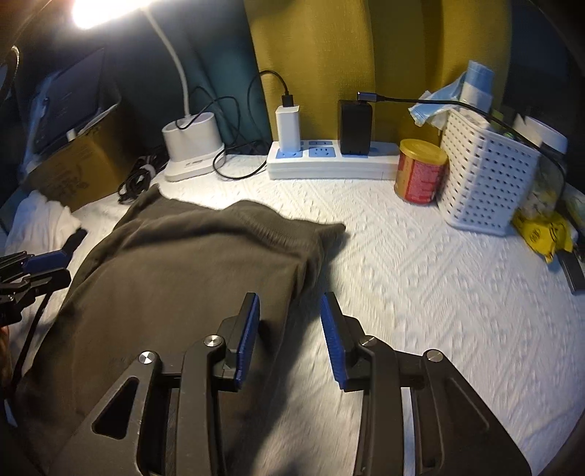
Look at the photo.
Who's closer to the camera, pixel x=429, y=285 or pixel x=294, y=361? It's pixel x=294, y=361.
Give me the depth of pixel x=123, y=197. Round it. Roughly 29 cm.
What depth would a depth sensor at the camera report for the white bedspread at x=421, y=264? Round it. It's 18 cm away.
Between pixel x=455, y=114 and pixel x=156, y=105, which is nearer the lens? Pixel x=455, y=114 sits closer.
Depth reading at pixel x=178, y=313? Round it. Looks like 14 cm.
Where along the depth axis is pixel x=268, y=334, counting from the camera? Round it. Looks like 13 cm.
Estimate, in the real 3D scene, the distance from pixel x=294, y=361 to the white bedspread at x=421, y=264. Round it. Roughly 14 cm in a straight line.
Measure the straight-line distance from pixel x=178, y=313 to pixel x=429, y=285. Round it. Straight line: 20 cm.
